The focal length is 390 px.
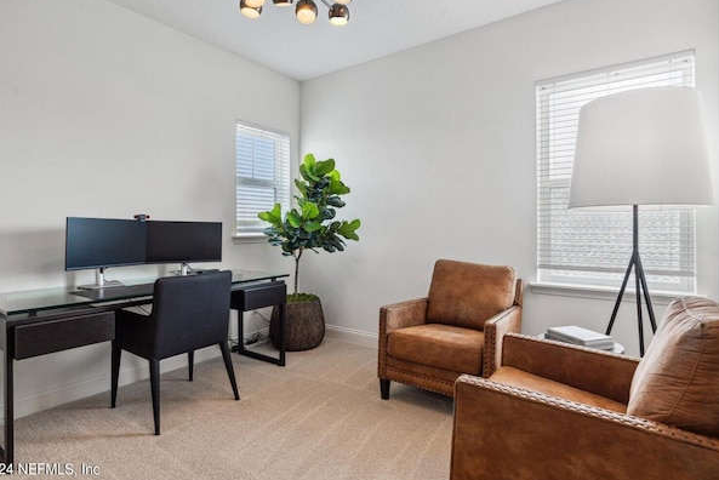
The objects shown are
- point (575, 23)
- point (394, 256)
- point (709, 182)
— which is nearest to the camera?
point (709, 182)

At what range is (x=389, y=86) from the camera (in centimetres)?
362

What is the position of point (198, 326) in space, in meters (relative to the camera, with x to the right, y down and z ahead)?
(-0.96, 0.51, 2.34)

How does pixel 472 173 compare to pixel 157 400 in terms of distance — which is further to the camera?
pixel 472 173

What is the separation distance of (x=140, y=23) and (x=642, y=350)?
3872 mm

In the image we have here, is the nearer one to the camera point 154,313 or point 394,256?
point 154,313

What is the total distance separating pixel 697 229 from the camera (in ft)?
7.61

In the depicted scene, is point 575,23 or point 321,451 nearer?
point 321,451

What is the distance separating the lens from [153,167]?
118 inches

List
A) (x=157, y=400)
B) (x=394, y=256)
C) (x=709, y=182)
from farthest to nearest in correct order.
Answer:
(x=394, y=256)
(x=157, y=400)
(x=709, y=182)

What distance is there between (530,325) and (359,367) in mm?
1349

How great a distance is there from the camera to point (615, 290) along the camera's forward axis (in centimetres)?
256

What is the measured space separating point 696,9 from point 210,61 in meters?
3.45

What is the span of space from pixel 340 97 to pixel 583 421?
11.6 feet

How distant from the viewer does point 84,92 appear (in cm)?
260

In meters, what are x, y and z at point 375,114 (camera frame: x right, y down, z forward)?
(0.15, -1.20, 3.71)

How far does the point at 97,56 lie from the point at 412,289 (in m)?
2.95

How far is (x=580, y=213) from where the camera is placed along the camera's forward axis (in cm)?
273

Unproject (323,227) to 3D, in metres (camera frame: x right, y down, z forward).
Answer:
(-0.33, -0.12, 3.58)

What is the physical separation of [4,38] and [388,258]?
119 inches

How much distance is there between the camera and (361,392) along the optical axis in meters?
2.71

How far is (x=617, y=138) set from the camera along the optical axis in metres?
1.80

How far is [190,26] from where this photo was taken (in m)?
3.04
